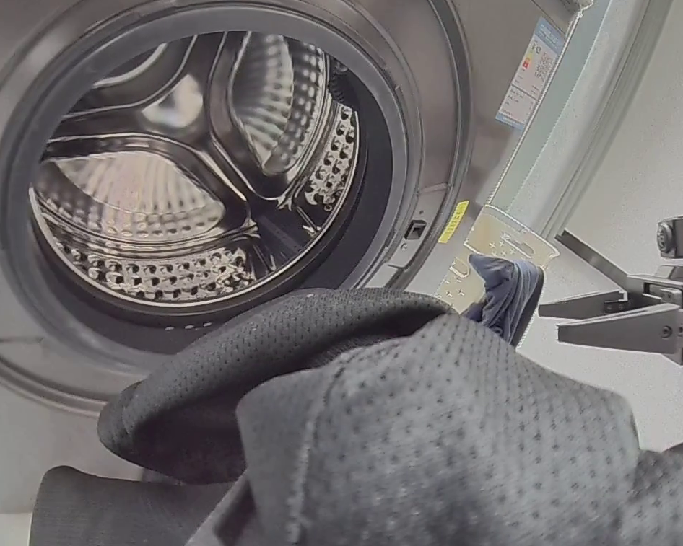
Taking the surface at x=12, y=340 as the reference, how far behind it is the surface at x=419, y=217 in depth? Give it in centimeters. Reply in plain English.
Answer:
15.1 centimetres, approximately.
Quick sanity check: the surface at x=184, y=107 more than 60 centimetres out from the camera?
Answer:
no
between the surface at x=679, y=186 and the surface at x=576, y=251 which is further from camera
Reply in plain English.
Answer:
the surface at x=576, y=251
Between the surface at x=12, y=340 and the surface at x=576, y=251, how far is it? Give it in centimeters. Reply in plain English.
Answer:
Roughly 259.0 centimetres.
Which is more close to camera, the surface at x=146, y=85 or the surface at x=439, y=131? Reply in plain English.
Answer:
I'd say the surface at x=439, y=131.
